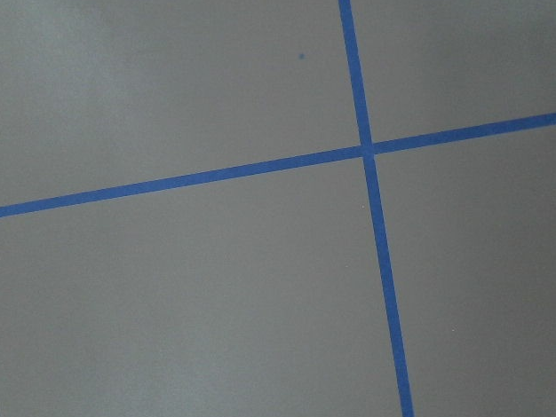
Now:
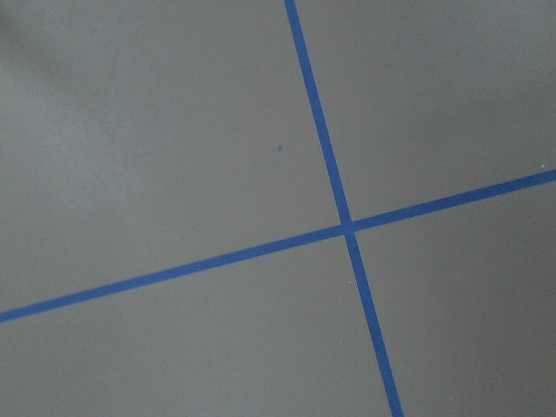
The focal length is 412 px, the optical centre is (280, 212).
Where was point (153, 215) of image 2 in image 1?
[156, 119]
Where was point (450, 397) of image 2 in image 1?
[452, 331]
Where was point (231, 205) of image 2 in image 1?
[243, 115]
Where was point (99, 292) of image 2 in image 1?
[94, 198]
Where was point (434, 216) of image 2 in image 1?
[461, 145]
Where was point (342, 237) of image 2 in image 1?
[360, 159]
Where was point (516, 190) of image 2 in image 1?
[552, 123]
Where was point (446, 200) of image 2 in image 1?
[476, 128]
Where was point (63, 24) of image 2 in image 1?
out of view
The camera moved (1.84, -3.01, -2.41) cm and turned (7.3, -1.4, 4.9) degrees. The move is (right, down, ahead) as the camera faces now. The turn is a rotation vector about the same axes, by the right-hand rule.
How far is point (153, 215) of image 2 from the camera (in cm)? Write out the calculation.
Same point in image 1: (156, 119)
Lens distortion: small
With the camera's turn undone = (156, 119) rotated by (-7.3, 1.4, -4.9) degrees = (164, 183)
Parallax in y = 183 - 215 = -32 px
Pixels from centre = 183 - 212 = -29 px
Depth = (focal length * move down - pixels from centre * move ahead) / parallax = (412 * (-3.01) - (-29) * (-2.41)) / (-32) = (-1240.12 - 69.89) / (-32) = -1310.01 / (-32) = 40.9 cm
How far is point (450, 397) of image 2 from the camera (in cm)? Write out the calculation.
Same point in image 1: (452, 331)
Lens distortion: small
With the camera's turn undone = (452, 331) rotated by (-7.3, 1.4, -4.9) degrees = (484, 375)
Parallax in x = 484 - 450 = 34 px
Pixels from centre = 484 - 280 = 204 px
Depth = (focal length * move right - pixels from centre * move ahead) / parallax = (412 * 1.84 - 204 * (-2.41)) / 34 = (758.08 - (-491.64)) / 34 = 1249.72 / 34 = 36.8 cm
